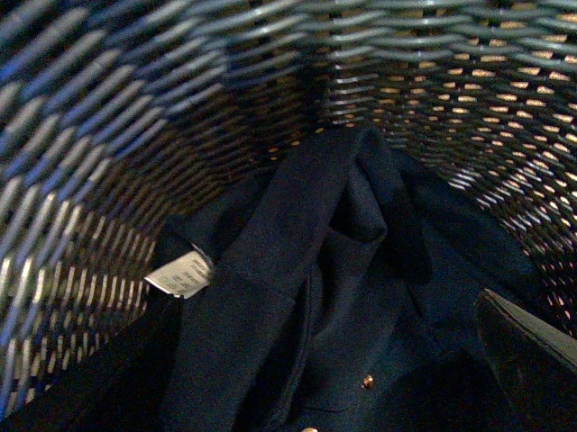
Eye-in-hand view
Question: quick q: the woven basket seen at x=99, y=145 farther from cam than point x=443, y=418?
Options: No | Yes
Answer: No

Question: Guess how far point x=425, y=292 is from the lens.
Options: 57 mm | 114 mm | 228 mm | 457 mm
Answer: 228 mm

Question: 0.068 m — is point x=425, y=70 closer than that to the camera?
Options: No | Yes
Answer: No

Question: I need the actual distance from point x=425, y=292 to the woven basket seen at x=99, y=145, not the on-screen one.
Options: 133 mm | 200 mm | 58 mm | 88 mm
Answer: 200 mm

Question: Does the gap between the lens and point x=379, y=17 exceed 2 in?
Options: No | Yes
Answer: Yes

